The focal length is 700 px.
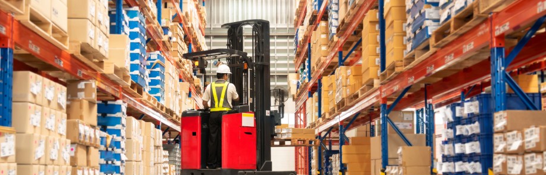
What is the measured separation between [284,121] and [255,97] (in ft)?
50.8

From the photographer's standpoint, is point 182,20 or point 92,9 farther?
point 182,20

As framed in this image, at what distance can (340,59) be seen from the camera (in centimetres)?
1213

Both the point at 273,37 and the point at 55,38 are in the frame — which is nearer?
the point at 55,38

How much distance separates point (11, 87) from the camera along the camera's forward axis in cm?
512

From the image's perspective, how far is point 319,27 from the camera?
14.0 m

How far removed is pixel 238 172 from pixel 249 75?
2352 millimetres

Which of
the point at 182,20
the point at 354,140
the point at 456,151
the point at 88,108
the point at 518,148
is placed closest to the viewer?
the point at 518,148

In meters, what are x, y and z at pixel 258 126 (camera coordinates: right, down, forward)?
(-0.22, 0.60, 10.76)

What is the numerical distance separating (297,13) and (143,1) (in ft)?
33.2

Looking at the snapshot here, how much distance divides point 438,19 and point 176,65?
29.7 feet

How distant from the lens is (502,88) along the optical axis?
5.20 meters

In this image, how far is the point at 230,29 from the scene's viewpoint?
449 inches

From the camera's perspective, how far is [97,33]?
23.2 feet

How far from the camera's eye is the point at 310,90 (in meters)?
17.3

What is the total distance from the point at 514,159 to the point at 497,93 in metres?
0.53

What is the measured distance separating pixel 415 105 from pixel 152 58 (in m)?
4.21

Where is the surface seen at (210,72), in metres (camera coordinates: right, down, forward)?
(-2.20, -0.51, 24.48)

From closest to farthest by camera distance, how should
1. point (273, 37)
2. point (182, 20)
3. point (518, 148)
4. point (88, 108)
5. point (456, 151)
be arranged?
point (518, 148) → point (456, 151) → point (88, 108) → point (182, 20) → point (273, 37)

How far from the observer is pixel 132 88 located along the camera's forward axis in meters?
9.41

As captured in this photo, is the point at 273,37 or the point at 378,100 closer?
the point at 378,100

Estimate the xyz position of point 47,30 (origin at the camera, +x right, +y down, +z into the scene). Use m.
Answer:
(-1.87, -0.48, 5.79)

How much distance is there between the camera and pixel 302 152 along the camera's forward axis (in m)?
24.5
